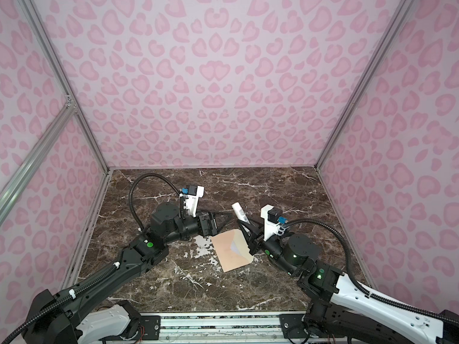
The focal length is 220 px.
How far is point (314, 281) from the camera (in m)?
0.53
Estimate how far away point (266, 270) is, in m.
0.87
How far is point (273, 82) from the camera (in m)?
0.93
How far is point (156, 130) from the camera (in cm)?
109.3
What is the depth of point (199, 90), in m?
0.95
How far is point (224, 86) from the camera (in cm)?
94.0
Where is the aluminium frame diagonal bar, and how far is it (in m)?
(61, 120), 0.854 m
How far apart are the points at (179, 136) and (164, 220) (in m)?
0.67
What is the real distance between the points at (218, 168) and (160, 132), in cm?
36.3
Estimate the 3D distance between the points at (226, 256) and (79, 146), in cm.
82.6
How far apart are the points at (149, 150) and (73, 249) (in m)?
0.58
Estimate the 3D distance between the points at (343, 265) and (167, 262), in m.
0.70
